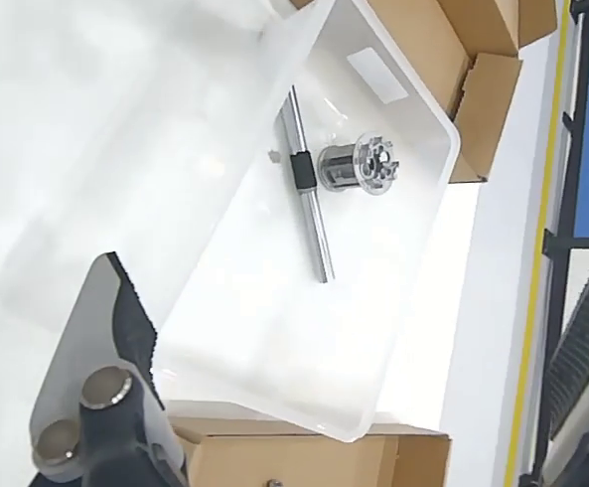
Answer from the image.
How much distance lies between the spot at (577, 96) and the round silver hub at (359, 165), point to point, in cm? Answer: ~202.8 cm
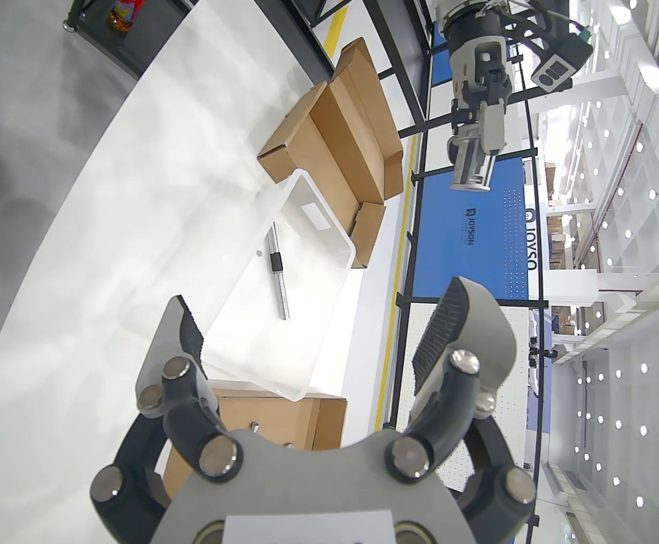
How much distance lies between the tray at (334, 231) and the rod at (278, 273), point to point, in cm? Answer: ~13.1 cm
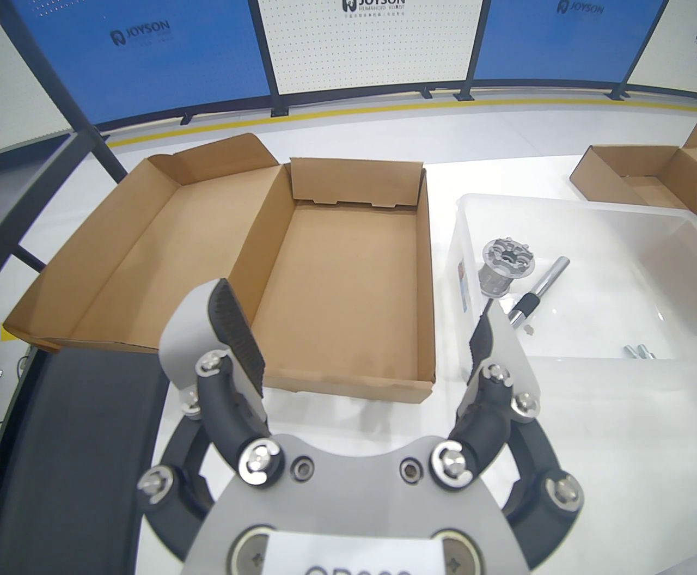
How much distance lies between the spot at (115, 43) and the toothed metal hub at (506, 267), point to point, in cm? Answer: ~203.9 cm
